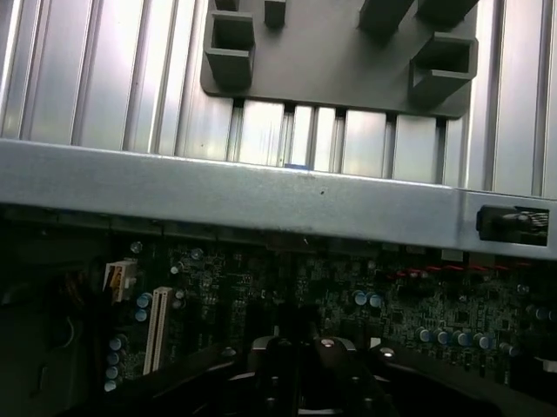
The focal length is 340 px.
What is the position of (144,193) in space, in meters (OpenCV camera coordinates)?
(-0.034, -0.005, 0.088)

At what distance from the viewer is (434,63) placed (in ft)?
0.813

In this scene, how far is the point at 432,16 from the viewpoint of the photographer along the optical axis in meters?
0.264

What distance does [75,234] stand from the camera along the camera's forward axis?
190mm

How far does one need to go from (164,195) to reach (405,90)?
236mm

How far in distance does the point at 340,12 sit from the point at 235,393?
0.277 metres

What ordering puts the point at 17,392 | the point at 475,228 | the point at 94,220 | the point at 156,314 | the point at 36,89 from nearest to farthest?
the point at 475,228
the point at 94,220
the point at 17,392
the point at 156,314
the point at 36,89

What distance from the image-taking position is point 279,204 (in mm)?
89

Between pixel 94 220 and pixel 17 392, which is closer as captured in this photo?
pixel 94 220

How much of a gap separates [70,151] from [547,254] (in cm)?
12.9

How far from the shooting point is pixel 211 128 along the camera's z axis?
10.38 inches

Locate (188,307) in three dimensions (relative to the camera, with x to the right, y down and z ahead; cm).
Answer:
(-6.1, 6.5, 23.3)

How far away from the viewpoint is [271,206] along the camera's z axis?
8.9cm

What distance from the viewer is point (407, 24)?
26.8 cm

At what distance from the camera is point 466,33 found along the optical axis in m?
0.271

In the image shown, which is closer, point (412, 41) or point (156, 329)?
point (156, 329)

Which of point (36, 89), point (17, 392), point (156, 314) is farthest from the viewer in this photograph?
point (36, 89)

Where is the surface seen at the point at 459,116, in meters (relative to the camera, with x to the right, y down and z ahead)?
(0.142, -0.075, 0.265)

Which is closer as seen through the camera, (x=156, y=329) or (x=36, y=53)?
(x=156, y=329)

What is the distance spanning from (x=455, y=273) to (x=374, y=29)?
193 millimetres

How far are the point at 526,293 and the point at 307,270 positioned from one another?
0.155 meters

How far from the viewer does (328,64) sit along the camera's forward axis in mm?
264

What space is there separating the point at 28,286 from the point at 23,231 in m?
0.027
